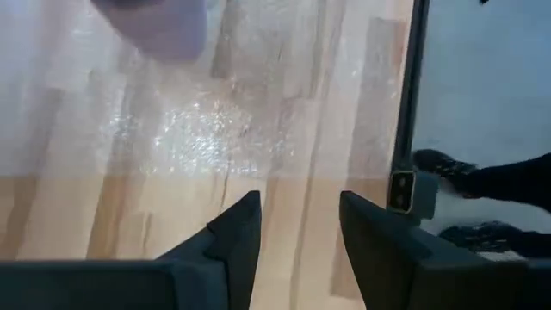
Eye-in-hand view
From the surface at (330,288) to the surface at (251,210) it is 10 inches.
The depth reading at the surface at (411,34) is 13 inches.
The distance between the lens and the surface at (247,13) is 13 inches.
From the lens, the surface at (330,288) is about 12 inches away.
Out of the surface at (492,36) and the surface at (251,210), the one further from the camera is the surface at (492,36).
